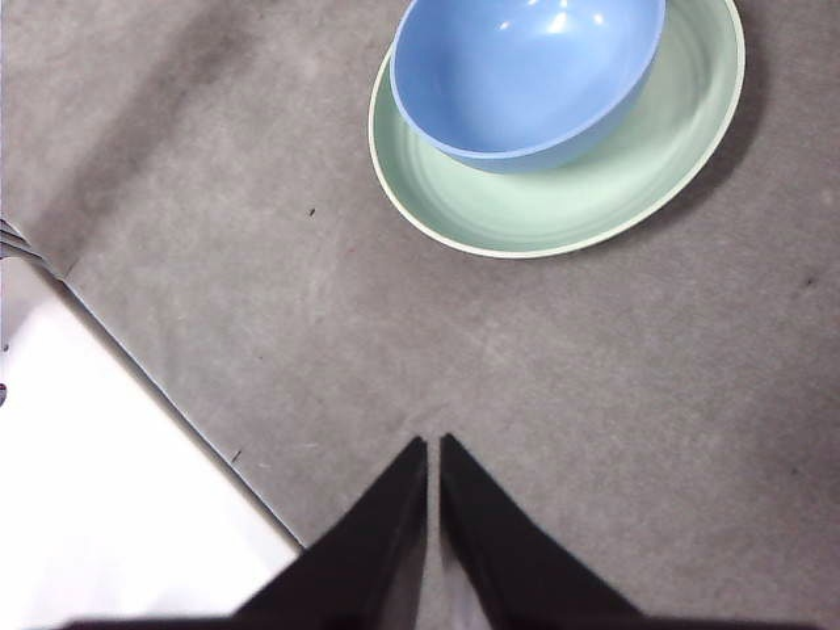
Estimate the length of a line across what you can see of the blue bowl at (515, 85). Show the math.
Physical size ≈ 12.2 cm
Edge pixels: (393, 86), (641, 86)
Size in pixels = 641 − 393 = 248 px
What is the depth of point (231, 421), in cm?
35.8
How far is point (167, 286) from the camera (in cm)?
40.9
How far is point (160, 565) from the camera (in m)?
0.347
